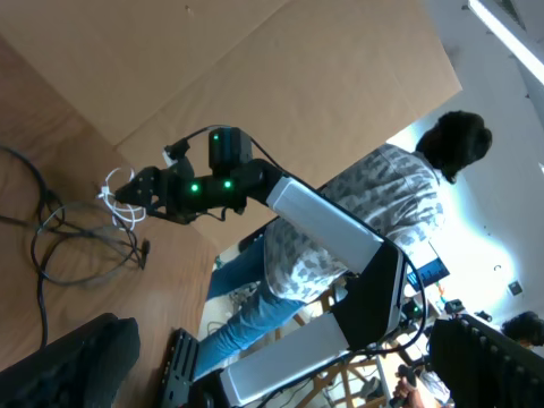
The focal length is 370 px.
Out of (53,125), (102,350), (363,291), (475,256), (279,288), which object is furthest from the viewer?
(475,256)

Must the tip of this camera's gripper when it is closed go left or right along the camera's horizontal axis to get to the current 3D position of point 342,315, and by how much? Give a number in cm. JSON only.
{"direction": "right", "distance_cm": 8.6}

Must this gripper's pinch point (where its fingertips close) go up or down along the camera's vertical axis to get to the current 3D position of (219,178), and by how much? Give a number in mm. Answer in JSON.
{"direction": "up", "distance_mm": 75}

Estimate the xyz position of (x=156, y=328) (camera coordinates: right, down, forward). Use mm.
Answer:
(-220, 239, 715)

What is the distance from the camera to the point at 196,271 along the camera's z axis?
938mm

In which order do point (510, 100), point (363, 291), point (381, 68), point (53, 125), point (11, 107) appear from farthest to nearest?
point (510, 100)
point (381, 68)
point (53, 125)
point (11, 107)
point (363, 291)

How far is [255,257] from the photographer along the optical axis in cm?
157.2

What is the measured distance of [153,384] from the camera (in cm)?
63.4

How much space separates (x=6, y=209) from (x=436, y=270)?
3328 mm

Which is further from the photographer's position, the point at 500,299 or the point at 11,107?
the point at 500,299

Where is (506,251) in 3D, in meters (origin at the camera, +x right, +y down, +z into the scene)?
(2.543, 0.511, 3.870)

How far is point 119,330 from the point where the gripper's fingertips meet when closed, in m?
0.04

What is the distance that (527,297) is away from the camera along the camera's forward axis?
4091 millimetres

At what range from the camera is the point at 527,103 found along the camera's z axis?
3.28 metres

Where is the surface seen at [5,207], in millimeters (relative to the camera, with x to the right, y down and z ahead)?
(-420, 6, 592)

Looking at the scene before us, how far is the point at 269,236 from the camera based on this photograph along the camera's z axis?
4.905 ft

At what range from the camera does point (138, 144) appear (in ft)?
3.05

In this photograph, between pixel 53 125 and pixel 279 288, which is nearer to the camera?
pixel 53 125

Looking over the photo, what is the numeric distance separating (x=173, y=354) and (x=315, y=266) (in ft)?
2.48

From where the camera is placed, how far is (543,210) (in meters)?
3.66

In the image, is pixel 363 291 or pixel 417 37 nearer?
pixel 363 291

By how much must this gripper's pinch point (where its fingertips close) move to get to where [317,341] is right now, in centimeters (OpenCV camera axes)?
(5.7, 14.5, 38.0)

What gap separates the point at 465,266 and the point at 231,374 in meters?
4.12

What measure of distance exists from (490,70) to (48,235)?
3.70m

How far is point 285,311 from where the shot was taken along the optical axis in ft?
4.92

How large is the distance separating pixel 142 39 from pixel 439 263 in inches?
123.87

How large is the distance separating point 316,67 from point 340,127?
0.16 meters
